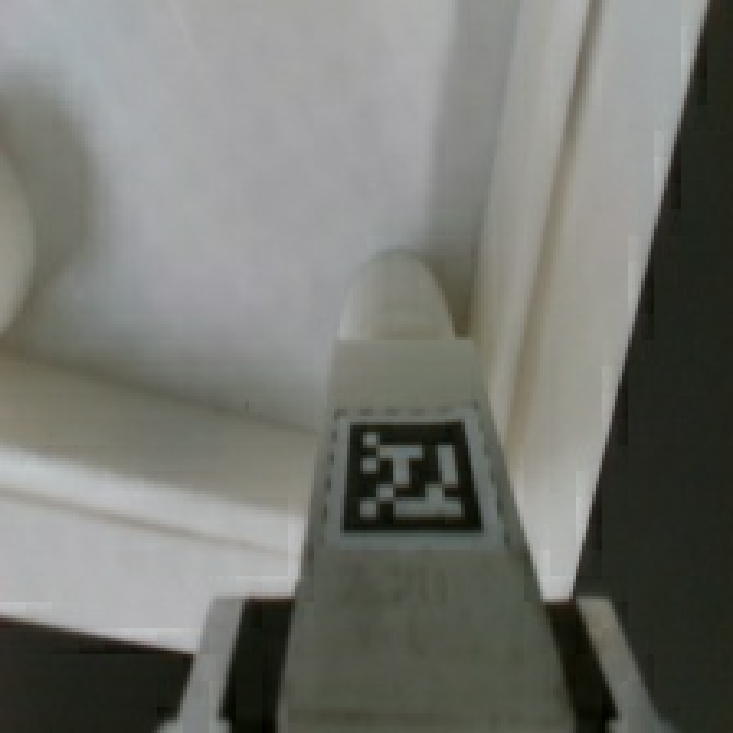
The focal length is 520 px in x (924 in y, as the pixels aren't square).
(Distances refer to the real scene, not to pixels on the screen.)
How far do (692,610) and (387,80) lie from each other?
14.2cm

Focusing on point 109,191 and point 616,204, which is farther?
point 109,191

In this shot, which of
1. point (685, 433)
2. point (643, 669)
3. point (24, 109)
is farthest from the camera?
point (643, 669)

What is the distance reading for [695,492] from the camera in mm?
164

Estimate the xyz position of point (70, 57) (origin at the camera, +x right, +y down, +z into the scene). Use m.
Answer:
(-0.075, -0.043, 0.129)

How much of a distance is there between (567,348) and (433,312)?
0.103ft

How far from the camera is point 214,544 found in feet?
0.432

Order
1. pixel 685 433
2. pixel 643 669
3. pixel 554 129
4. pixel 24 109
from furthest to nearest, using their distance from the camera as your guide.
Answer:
1. pixel 643 669
2. pixel 685 433
3. pixel 24 109
4. pixel 554 129

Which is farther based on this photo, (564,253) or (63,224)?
(63,224)

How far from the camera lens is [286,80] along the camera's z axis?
13.2 centimetres

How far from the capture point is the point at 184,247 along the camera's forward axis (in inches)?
5.53

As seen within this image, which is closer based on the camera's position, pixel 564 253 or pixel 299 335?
pixel 564 253

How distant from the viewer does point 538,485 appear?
0.424 feet

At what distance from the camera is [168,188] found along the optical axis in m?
0.137

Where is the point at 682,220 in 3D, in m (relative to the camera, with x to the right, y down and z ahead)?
(0.086, -0.022, 0.144)

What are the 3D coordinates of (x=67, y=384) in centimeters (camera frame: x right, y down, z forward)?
(-8.5, 0.4, 14.4)

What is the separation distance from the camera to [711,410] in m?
0.158

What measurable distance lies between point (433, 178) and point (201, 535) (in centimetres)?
8.0

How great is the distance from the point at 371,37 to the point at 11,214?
0.095 meters

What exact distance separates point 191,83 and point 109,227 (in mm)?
32

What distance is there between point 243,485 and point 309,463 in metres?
0.019

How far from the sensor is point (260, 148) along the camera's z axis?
135mm

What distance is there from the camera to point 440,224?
5.54 inches
